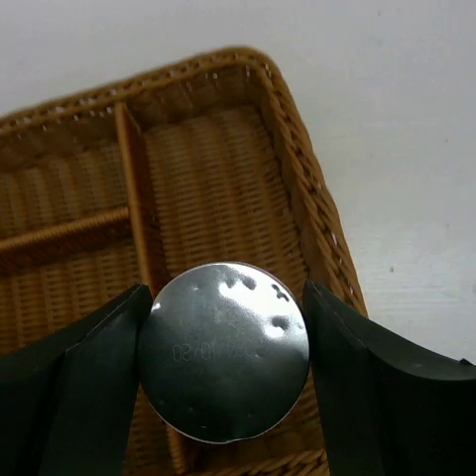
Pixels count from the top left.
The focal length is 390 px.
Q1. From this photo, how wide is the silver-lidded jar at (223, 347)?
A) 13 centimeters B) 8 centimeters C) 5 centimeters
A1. C)

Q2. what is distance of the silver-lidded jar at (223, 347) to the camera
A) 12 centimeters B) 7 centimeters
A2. A)

